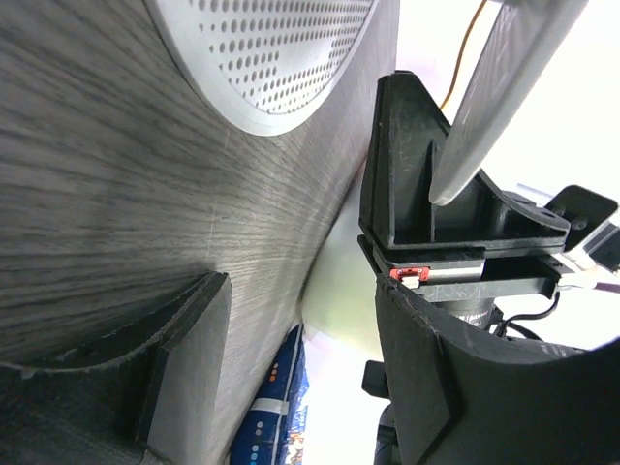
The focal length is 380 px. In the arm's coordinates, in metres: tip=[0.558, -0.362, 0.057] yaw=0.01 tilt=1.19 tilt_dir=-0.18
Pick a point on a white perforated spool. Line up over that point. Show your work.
White perforated spool: at (265, 60)
Spot straight below the gripper: (230, 253)
Offset right in the image ≈ 0.039 m
Offset up in the image ≈ 0.064 m
Image right, in the arm's axes = (cos(yaw), sin(yaw)) = (cos(0.01), sin(0.01)) = (1.000, 0.010)
Image up, in the arm's axes = (-sin(yaw), cos(yaw)) = (-0.010, 1.000)
Move = offset right × image right + offset up × image up = 0.039 × (1.000, 0.010) + 0.064 × (-0.010, 1.000) = (0.038, 0.064) m
Goal = tip + move = (0.558, -0.362) + (0.038, 0.064) = (0.596, -0.298) m
Distance to move = √(0.038² + 0.064²) = 0.074 m
Lined up before the move (within 0.02 m)? 0.074 ≥ 0.02, so no
